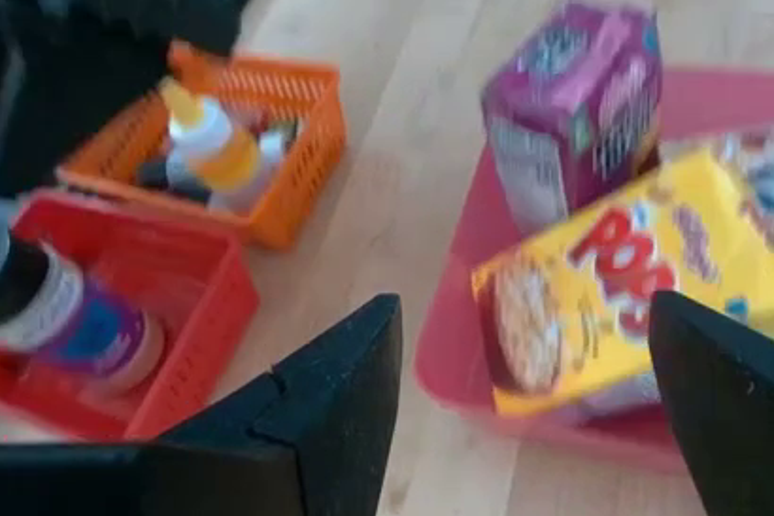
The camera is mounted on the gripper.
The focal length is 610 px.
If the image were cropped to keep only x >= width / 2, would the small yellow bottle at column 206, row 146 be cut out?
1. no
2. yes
2

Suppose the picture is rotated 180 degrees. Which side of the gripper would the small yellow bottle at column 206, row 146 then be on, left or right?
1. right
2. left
1

